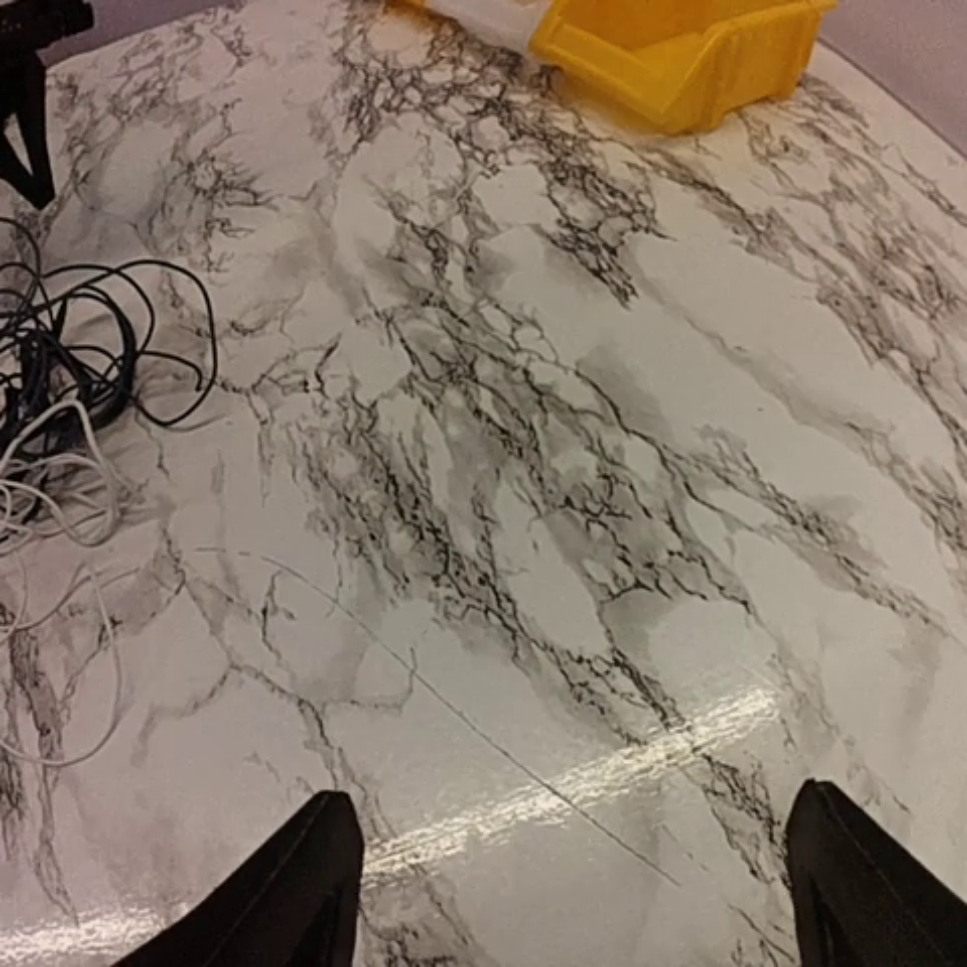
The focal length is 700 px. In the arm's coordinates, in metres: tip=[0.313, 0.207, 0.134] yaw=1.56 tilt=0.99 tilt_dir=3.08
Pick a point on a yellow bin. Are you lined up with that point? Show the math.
Yellow bin: at (712, 59)
Spot straight below the gripper: (546, 843)
Gap right in the image ≈ 0.087 m
Gap up in the image ≈ 0.377 m
Image right, in the arm's axes = (cos(yaw), sin(yaw)) = (cos(1.56), sin(1.56)) = (0.011, 1.000)
Image up, in the arm's axes = (-sin(yaw), cos(yaw)) = (-1.000, 0.011)
Move = gap right × image right + gap up × image up = 0.087 × (0.011, 1.000) + 0.377 × (-1.000, 0.011) = (-0.376, 0.091) m
Goal = tip + move = (0.313, 0.207) + (-0.376, 0.091) = (-0.063, 0.298) m
Length of the move = √((-0.376)² + 0.091²) = 0.387 m
Lined up (within 0.02 m)? 0.387 ≥ 0.02, so no
